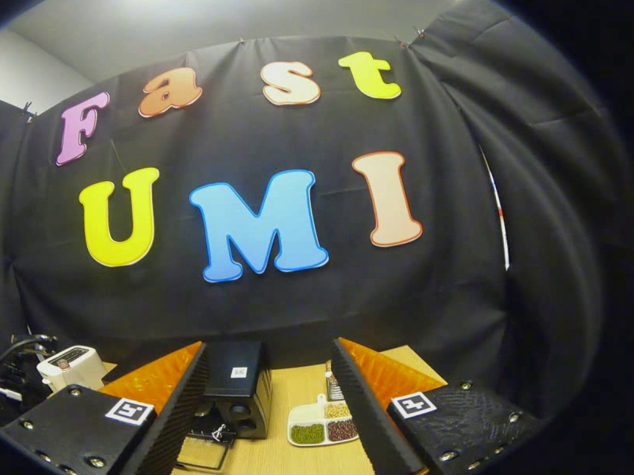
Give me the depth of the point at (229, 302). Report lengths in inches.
24.7 inches
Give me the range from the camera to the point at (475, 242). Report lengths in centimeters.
70.5 centimeters
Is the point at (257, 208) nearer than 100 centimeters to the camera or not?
yep
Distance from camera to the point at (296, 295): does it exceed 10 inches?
yep
